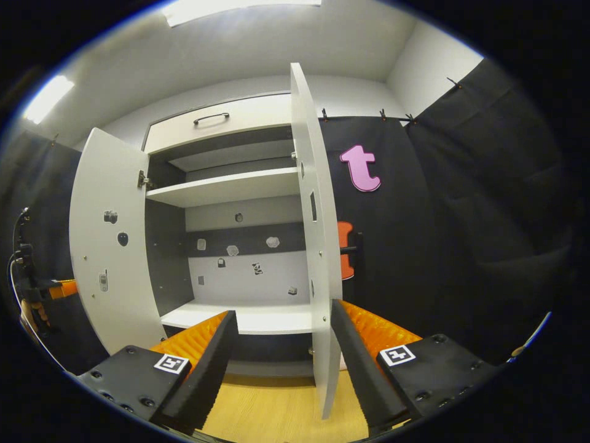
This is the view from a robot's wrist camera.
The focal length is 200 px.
Operator: Depth to pixel (367, 184), please. (Unit: m)
Robot: 0.393 meters
Operator: how far between pixel (166, 183) and pixel (303, 272)
(Unit: m)
Robot: 0.286 meters
Operator: Between pixel (245, 98) and pixel (303, 272), which is further from where the shot was taken?
Robot: pixel (303, 272)
Operator: Looking at this photo, what's the depth of pixel (176, 146) in m?
Robot: 0.211 meters
Operator: Which is closer: pixel (166, 183), pixel (286, 124)?
Robot: pixel (286, 124)
Operator: How far from the camera would you say pixel (279, 219) is in m?
Robot: 0.334 meters
